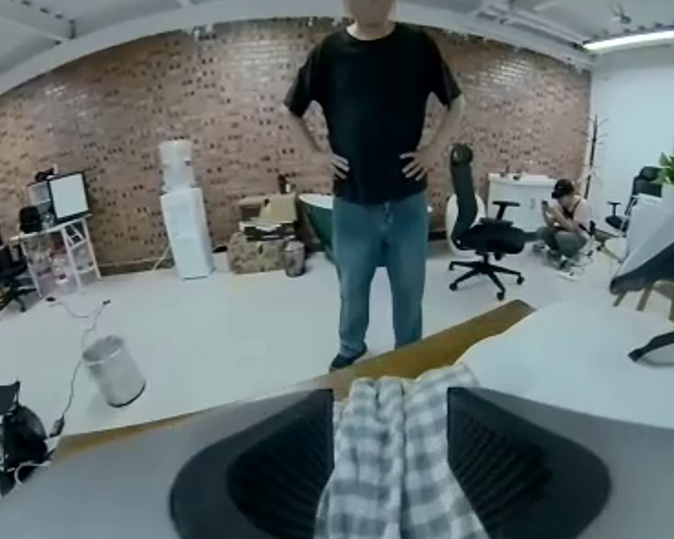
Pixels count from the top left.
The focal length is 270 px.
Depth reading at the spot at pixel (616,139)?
2.43 m
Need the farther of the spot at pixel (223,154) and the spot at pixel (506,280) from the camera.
the spot at pixel (223,154)
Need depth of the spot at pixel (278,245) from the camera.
2.61 m
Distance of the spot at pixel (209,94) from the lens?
2.39 m
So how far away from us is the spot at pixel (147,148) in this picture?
2.48 m
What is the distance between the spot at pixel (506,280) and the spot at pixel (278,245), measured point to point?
2.12 m
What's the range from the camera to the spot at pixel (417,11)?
2.21 m
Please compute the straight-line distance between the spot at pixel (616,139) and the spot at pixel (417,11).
3.24 m
